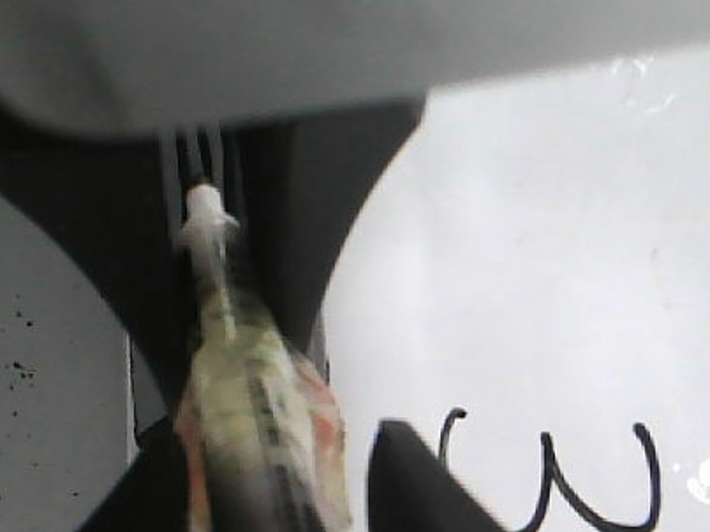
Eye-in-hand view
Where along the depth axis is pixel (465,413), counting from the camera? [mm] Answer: roughly 282 mm
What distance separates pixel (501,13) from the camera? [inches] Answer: roughly 1.6 in
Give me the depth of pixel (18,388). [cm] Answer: roughly 104.3 cm
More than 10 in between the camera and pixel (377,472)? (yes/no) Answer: no
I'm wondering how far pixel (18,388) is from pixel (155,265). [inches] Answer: roughly 39.6 in
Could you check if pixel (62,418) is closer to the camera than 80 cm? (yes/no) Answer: no
